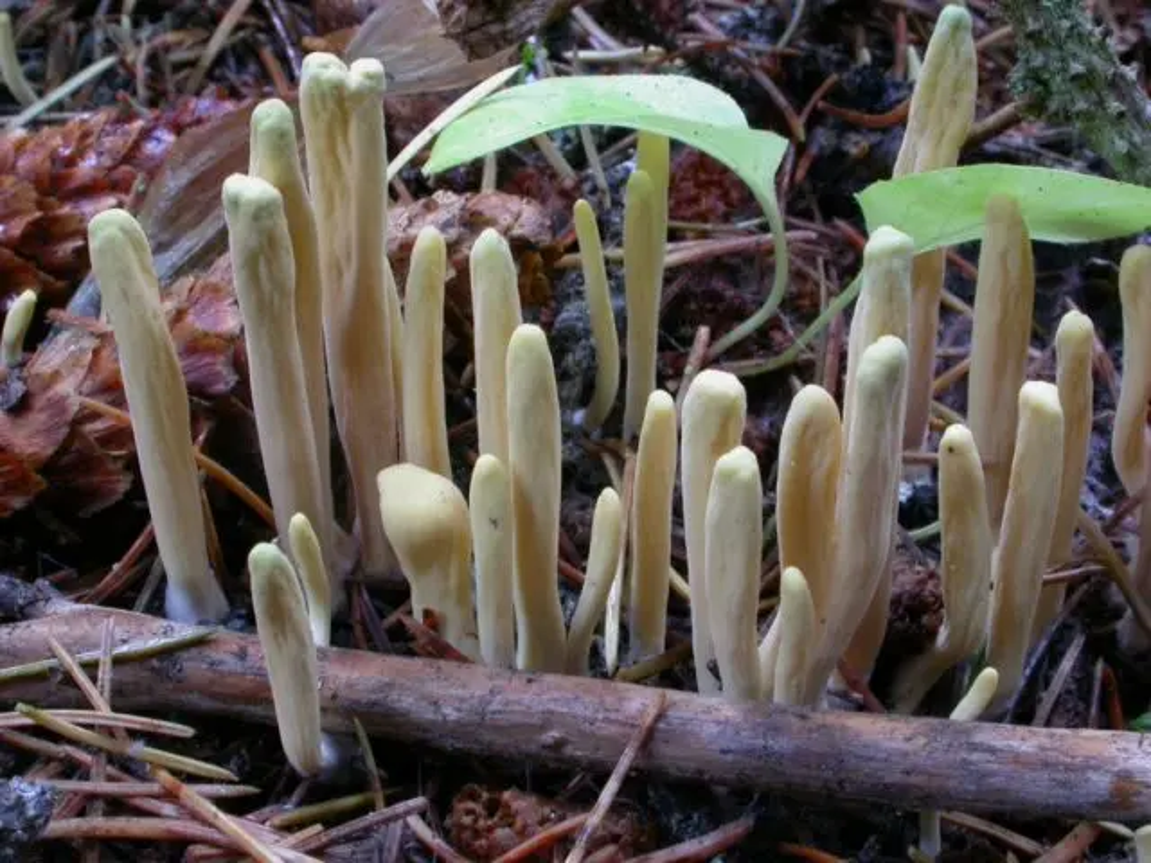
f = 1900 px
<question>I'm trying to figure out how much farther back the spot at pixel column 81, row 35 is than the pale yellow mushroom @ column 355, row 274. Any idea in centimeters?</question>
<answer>~14.2 centimetres.</answer>
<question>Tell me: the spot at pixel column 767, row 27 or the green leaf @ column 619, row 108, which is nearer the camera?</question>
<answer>The green leaf @ column 619, row 108.</answer>
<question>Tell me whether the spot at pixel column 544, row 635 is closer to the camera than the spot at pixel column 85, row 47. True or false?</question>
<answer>True.</answer>
